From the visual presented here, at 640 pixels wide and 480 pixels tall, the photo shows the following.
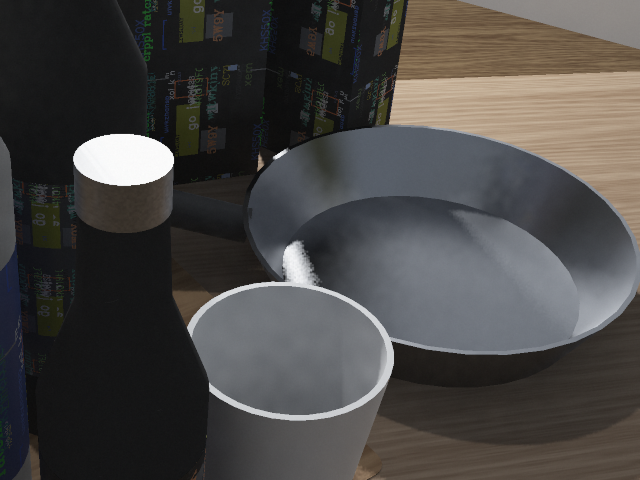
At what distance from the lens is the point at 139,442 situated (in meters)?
0.364

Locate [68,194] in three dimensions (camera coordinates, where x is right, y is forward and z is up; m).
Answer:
(-0.107, 0.469, 0.019)

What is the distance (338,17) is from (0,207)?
366 millimetres

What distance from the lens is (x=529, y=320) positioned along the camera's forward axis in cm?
66.3

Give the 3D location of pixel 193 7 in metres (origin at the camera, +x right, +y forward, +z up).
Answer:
(-0.078, 0.680, 0.143)

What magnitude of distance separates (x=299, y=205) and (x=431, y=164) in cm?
10.4

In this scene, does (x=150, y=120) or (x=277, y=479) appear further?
(x=150, y=120)

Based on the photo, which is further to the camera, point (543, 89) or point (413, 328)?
point (543, 89)

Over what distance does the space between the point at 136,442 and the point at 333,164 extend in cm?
40.2

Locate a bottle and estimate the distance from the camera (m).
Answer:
[123,332], 0.353 m

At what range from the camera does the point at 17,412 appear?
1.514ft

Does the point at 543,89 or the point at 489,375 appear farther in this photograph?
the point at 543,89

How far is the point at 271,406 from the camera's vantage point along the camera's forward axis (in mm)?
528

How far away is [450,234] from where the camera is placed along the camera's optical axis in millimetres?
730

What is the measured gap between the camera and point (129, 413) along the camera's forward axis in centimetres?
36.0

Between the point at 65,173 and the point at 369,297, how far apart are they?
252 millimetres

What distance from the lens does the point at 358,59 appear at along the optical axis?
0.728 m

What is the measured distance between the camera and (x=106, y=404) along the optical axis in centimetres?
35.9
